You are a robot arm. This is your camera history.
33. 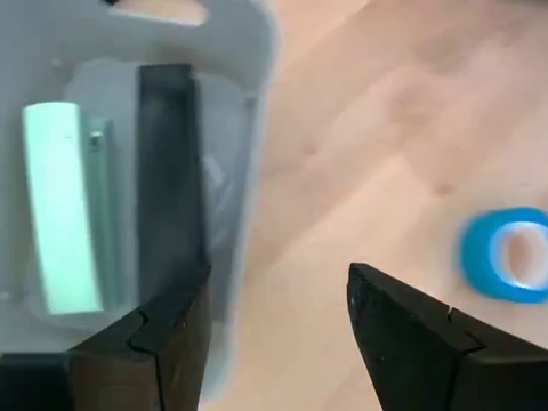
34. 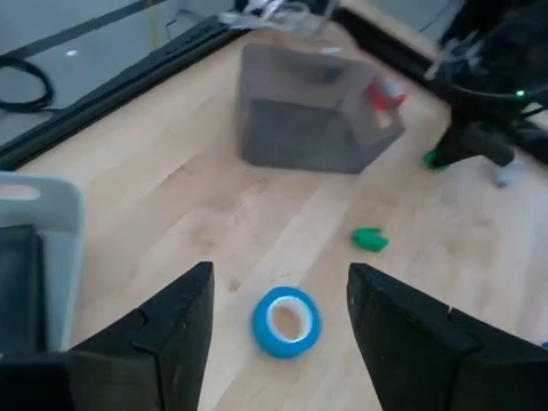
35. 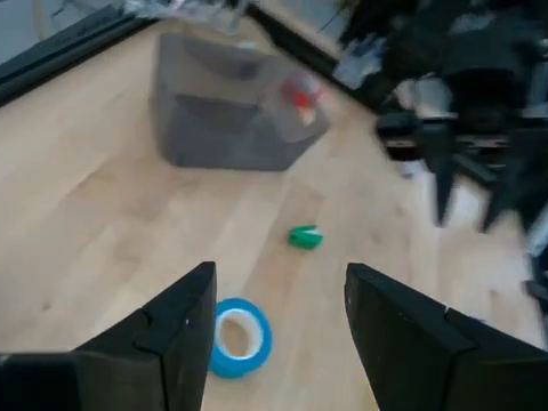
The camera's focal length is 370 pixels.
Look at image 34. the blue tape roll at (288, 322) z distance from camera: 0.364 m
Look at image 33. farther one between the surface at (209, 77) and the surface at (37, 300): the surface at (209, 77)
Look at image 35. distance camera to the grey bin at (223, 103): 0.510 m
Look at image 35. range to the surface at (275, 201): 0.455 m
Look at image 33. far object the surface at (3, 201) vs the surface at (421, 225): the surface at (421, 225)
